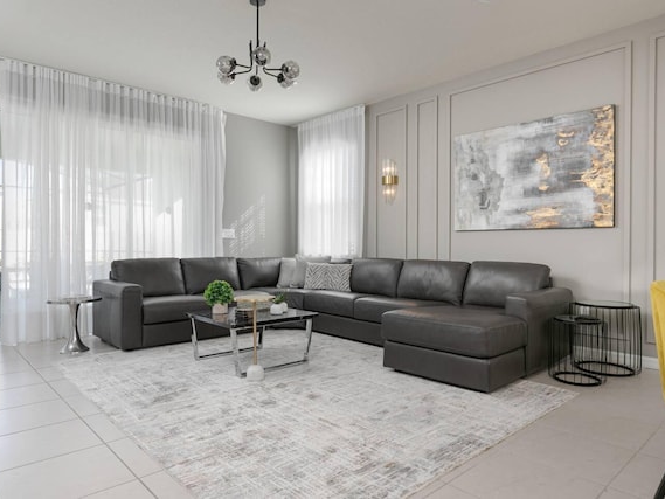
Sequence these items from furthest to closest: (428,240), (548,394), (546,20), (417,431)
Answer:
1. (428,240)
2. (546,20)
3. (548,394)
4. (417,431)

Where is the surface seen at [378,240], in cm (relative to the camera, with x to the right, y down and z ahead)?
(61, -12, 598)

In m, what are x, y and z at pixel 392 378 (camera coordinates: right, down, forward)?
(0.46, 0.99, 3.45)

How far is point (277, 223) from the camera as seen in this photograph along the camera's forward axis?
7141 millimetres

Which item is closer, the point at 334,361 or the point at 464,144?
the point at 334,361

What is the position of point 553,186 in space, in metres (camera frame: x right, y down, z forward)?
(2.11, -0.60, 4.24)

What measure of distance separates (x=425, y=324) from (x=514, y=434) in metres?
1.09

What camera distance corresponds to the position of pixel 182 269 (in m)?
5.45

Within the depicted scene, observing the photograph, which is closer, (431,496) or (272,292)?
(431,496)

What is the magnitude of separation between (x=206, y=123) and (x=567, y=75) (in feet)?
14.4

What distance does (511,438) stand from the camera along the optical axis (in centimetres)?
239

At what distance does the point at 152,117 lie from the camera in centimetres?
564

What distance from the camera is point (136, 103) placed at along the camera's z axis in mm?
5480

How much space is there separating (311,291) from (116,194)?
2.57m

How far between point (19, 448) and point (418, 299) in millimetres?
3579

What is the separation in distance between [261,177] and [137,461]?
5218 mm

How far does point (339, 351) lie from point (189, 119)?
12.1 ft

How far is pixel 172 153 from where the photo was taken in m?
5.82

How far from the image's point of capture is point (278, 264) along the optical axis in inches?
249

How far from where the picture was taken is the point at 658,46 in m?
3.64

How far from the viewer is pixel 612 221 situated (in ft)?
12.7

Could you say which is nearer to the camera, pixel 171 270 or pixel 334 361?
pixel 334 361

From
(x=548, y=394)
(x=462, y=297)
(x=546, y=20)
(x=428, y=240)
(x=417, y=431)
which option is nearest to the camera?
(x=417, y=431)
